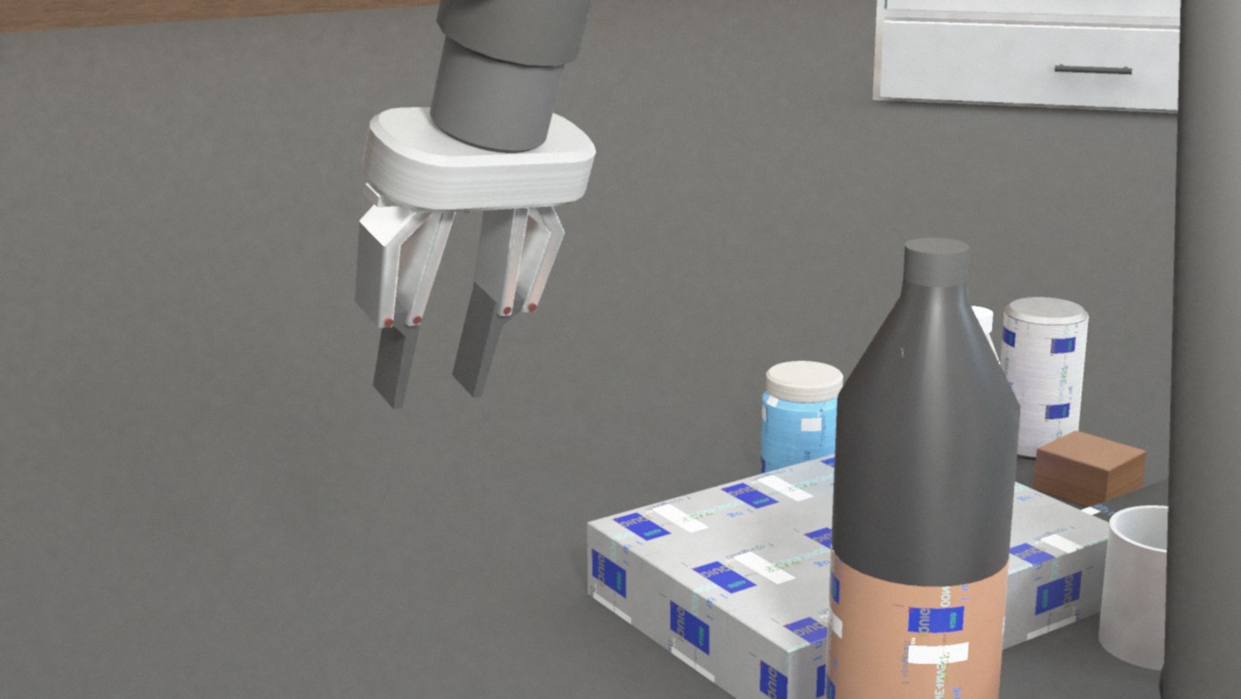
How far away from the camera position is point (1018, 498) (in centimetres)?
112.6

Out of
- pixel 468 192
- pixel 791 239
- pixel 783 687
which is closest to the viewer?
pixel 468 192

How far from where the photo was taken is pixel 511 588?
1.118 m

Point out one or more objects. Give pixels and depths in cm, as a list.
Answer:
- box (1088, 468): 123.3 cm
- can (1044, 367): 130.2 cm

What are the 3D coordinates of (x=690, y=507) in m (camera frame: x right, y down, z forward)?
(0.048, 0.108, 1.113)

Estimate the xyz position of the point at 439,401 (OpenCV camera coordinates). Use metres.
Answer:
(-0.163, 0.047, 1.471)

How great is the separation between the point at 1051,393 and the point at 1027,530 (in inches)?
10.18

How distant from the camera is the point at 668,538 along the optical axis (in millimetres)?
1066

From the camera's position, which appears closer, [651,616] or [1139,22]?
[651,616]

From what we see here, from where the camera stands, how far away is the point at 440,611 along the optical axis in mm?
1087

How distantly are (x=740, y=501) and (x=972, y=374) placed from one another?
1.255 ft

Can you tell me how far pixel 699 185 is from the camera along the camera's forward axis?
2.300m

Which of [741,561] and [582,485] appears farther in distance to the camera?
[582,485]

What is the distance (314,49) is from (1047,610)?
286.5 cm

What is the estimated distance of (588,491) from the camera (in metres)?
1.275

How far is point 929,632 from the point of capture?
78.4 centimetres

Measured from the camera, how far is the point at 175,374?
1.543 meters

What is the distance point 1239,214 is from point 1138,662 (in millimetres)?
553
